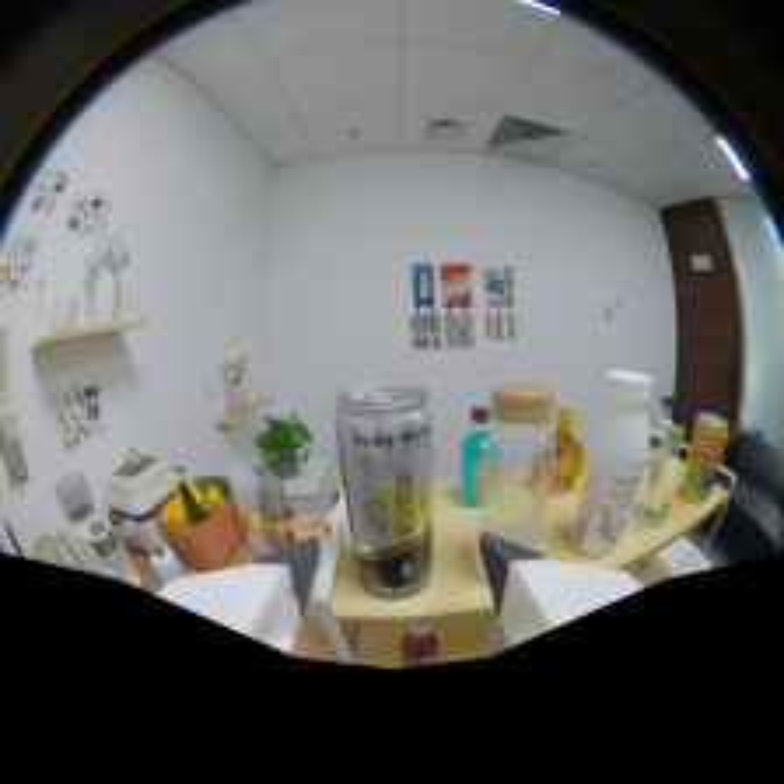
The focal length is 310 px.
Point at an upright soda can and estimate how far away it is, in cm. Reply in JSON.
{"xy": [386, 491], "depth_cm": 15.5}
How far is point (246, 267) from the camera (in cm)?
151.2
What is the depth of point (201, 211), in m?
0.97
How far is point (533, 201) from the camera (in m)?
1.73
